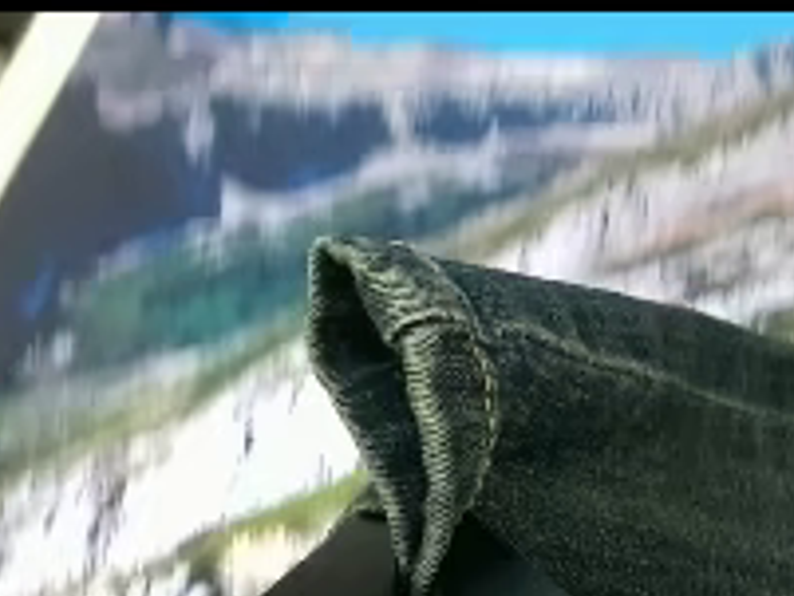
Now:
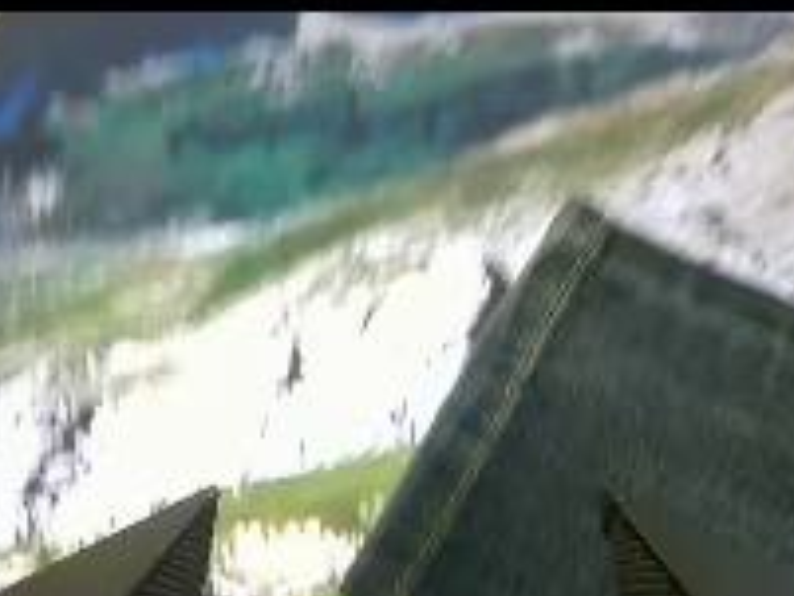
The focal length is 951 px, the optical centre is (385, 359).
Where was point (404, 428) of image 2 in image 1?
[324, 473]
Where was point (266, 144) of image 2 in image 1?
[207, 295]
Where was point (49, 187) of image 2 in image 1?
[68, 345]
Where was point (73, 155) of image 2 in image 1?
[81, 322]
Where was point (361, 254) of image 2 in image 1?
[285, 358]
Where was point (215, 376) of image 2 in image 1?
[194, 457]
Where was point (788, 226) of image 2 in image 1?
hidden
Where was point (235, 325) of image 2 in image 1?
[203, 421]
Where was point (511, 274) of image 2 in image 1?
hidden
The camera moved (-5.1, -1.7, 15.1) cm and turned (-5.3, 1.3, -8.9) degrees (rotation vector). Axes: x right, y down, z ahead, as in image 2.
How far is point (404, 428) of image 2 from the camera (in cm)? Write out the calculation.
Same point in image 1: (324, 473)
Lens distortion: small
Without the rotation = (324, 473) rotated by (5.3, -1.3, 8.9) degrees = (293, 373)
Disparity in x = 293 − 404 = -111 px
Pixels from centre = 293 − 385 = -92 px
Depth = (focal length × move right − pixels from centre × move ahead) ÷ disparity = (951 × (-5.1) − (-92) × 15.1) ÷ (-111) = (-4850.1 − (-1389.2)) ÷ (-111) = -3460.9 ÷ (-111) = 31.2 cm
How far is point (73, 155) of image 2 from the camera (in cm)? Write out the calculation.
Same point in image 1: (81, 322)
Lens distortion: small
Without the rotation = (81, 322) rotated by (5.3, -1.3, 8.9) degrees = (70, 184)
Disparity in y = 184 − 155 = 29 px
Pixels from centre = 184 − 359 = -175 px
Depth = (focal length × move down − pixels from centre × move ahead) ÷ disparity = (951 × (-1.7) − (-175) × 15.1) ÷ 29 = (-1616.7 − (-2642.5)) ÷ 29 = 1025.8 ÷ 29 = 35.4 cm
